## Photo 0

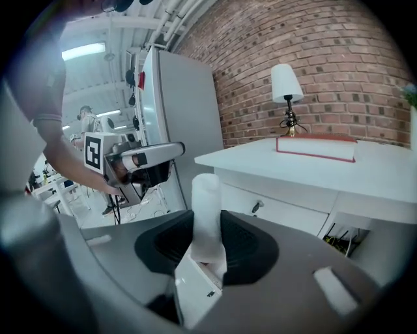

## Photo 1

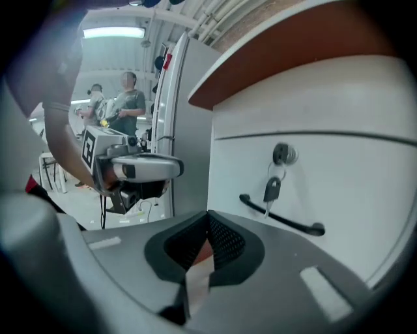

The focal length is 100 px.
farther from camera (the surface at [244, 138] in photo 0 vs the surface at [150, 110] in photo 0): The surface at [244, 138] in photo 0
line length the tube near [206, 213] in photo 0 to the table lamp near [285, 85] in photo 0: 56.3 centimeters
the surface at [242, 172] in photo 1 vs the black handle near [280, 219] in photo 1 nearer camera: The black handle near [280, 219] in photo 1
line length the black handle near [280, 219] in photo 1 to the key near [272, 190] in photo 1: 4.4 centimeters
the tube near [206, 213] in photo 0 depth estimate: 10.4 centimeters
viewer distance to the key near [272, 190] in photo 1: 9.8 centimeters
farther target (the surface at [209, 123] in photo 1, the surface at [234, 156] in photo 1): The surface at [209, 123] in photo 1
